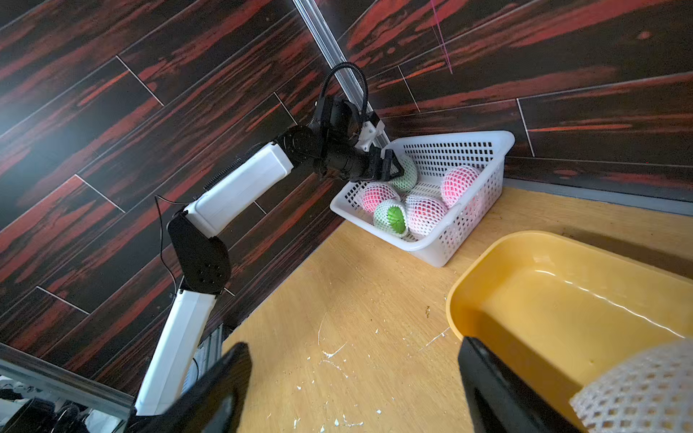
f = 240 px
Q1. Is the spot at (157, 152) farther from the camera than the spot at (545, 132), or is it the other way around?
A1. the spot at (157, 152)

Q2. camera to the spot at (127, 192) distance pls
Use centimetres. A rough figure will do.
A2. 58 cm

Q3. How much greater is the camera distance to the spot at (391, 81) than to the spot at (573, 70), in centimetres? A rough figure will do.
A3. 28 cm

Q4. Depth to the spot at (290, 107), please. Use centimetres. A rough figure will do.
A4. 69 cm

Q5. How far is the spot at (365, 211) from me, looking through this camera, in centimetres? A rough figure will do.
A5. 63 cm

